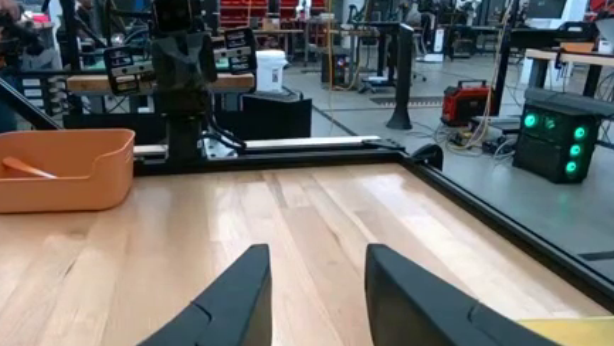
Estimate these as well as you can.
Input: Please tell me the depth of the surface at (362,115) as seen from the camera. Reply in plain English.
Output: The camera's distance to the surface at (362,115) comes out to 512cm.
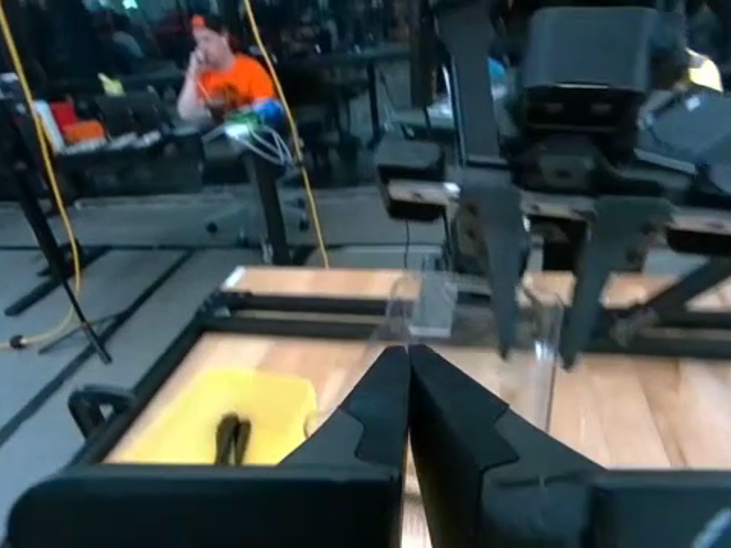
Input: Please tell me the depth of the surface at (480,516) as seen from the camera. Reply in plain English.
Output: The camera's distance to the surface at (480,516) comes out to 6cm.
